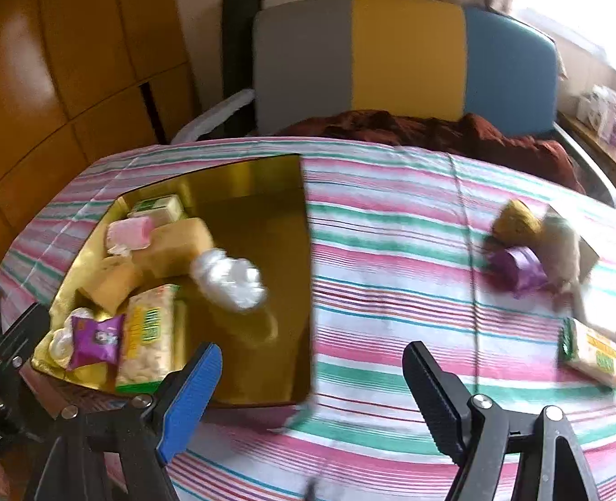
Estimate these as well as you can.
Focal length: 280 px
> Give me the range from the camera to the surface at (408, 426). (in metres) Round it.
Maybe 0.15 metres.
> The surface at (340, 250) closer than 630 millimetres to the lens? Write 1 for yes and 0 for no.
1
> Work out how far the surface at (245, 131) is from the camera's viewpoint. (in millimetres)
It's roughly 1047 millimetres from the lens.
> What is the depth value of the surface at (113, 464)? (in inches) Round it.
Estimated at 5 inches.
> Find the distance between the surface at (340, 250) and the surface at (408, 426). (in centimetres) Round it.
I'd say 17 centimetres.
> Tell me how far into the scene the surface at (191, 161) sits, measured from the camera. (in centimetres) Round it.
Close to 48 centimetres.
